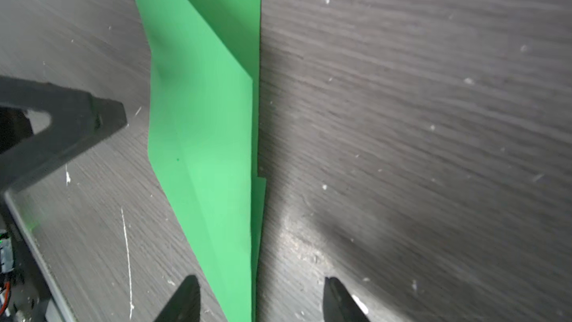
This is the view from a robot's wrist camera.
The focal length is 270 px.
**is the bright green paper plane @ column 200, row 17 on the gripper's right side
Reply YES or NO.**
NO.

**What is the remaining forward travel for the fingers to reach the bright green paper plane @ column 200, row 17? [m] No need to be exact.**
Depth-wise, along the approach, the bright green paper plane @ column 200, row 17 lies in front of the fingers by 0.09 meters.

